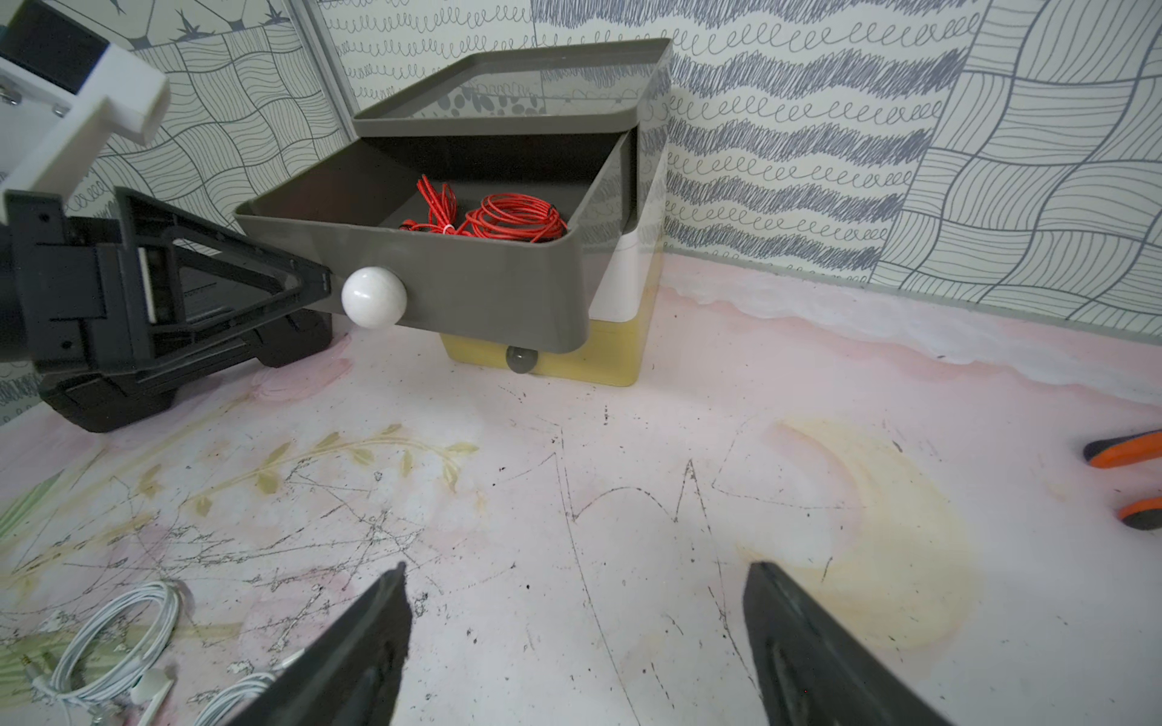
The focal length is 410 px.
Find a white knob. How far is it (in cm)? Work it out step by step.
Pixel: (373, 288)
Opposite edges: (374, 267), (374, 327)
Size in the image = 327 - 267 = 60 px
Actual size: about 2.6 cm
Depth = focal length * actual size / size in the image = 410 * 2.6 / 60 = 17.8 cm
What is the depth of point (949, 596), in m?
0.239
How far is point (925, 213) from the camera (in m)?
0.402
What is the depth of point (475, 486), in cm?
32.2
